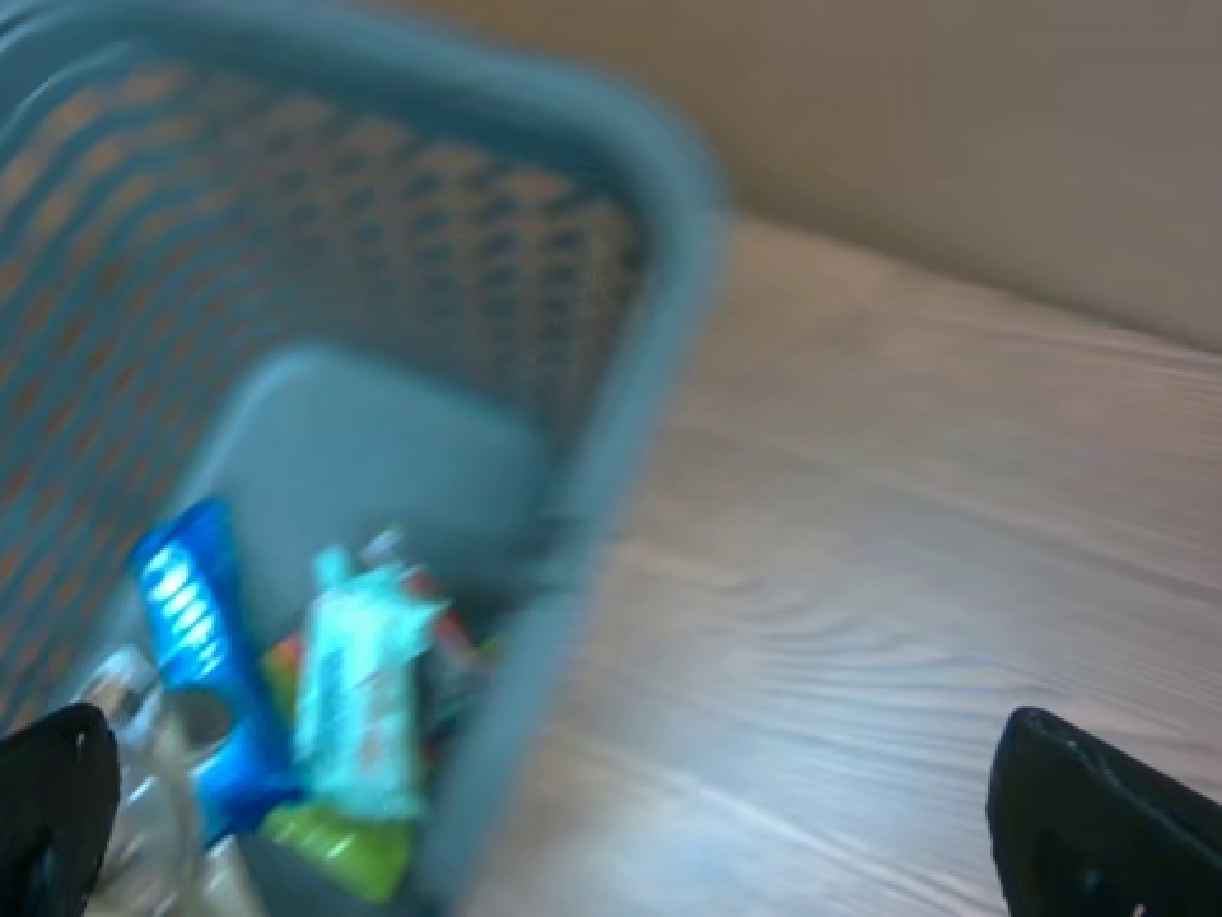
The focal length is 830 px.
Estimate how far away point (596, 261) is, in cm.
33.3
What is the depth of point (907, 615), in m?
0.497
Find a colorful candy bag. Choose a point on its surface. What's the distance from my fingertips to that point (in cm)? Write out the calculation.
Where the fingertips would meet: at (532, 754), depth ≈ 9.5 cm
Colorful candy bag: at (370, 622), depth ≈ 42.4 cm
Forward = object depth - fingertip depth = 42.4 - 9.5 = 32.9 cm
Right of the fingertips ≈ -8.6 cm
Down from the fingertips ≈ 4.9 cm
Straight-line distance = √(forward² + right² + down²) = √(32.9² + (-8.6)² + 4.9²) = 34.4 cm
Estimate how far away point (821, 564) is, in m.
0.510
